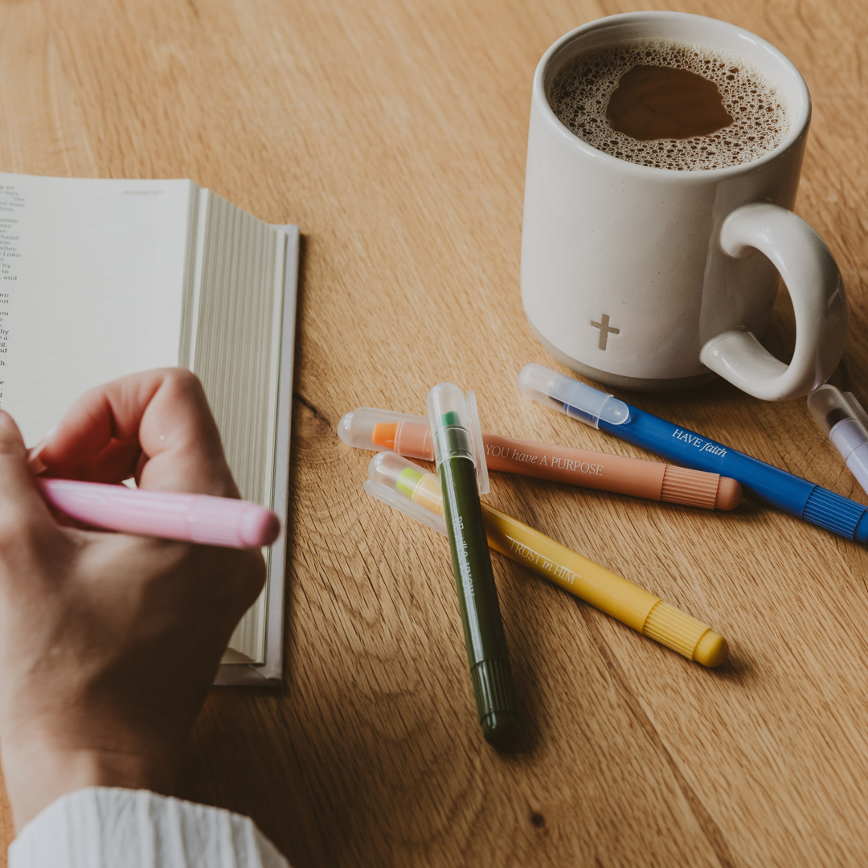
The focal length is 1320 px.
What's the biggest dimension of the orange highlighter at (550,463), in centimetres? 13.3 centimetres or so.
Need to know how long the clear plastic cap at (571,397) is before moving on. Answer in centimetres. around 4.1 centimetres
What's the camera's distance to the pink highlighter at (163,513), in centimetres? About 35.3 centimetres from the camera.
Ignore everything else; how wide is the clear plastic cap at (571,397), in centimetres? Around 1.2 centimetres across.
How wide is the orange highlighter at (550,463), so I know how far to open the claw, in centimetres? My estimate is 1.1 centimetres.
What's the minimum gripper opening that fits around the pink highlighter at (163,513), in centimetres? 1.2 centimetres or so.
I'm about to grab the white ceramic mug at (675,244). How wide is it, in centimetres? Around 9.8 centimetres, I'd say.
width of the yellow highlighter at (549,562), in centimetres? Maybe 1.2 centimetres.
